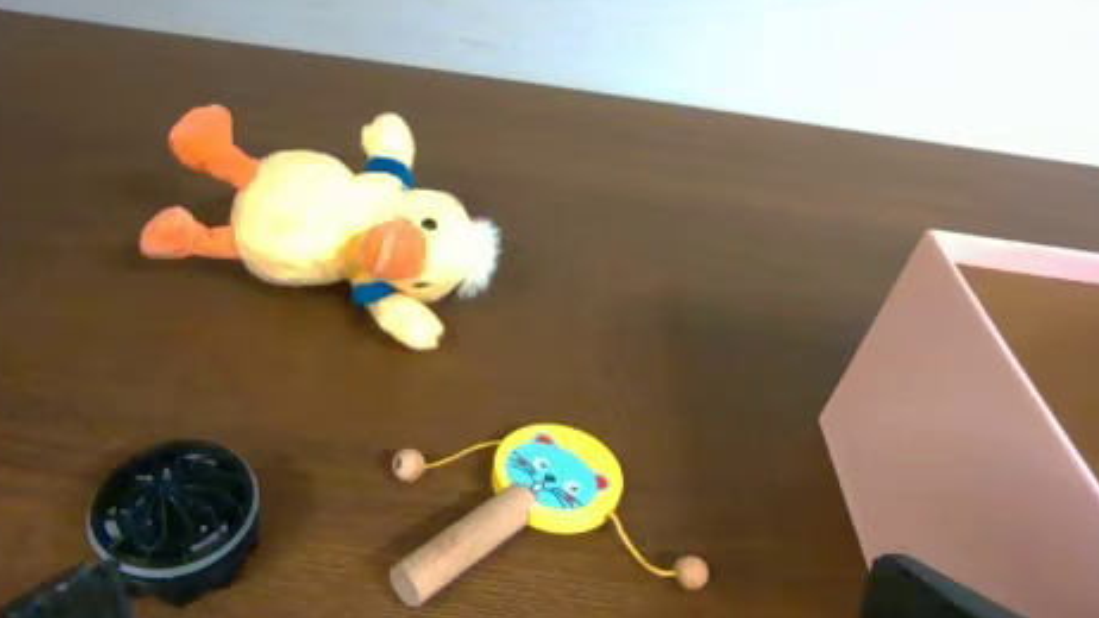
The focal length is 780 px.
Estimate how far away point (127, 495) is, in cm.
24.5
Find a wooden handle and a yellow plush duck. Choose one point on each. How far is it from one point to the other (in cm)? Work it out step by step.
Wooden handle: pixel (446, 555), depth: about 25.1 cm
Yellow plush duck: pixel (331, 226), depth: about 33.7 cm
Difference across the image: about 13.0 cm
Depth difference = 33.7 - 25.1 = 8.6 cm
Total distance = sqrt(difference across the image^2 + depth difference^2) = sqrt(13.0^2 + 8.6^2) = 15.6 cm
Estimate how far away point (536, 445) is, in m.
0.30
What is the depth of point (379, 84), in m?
0.56
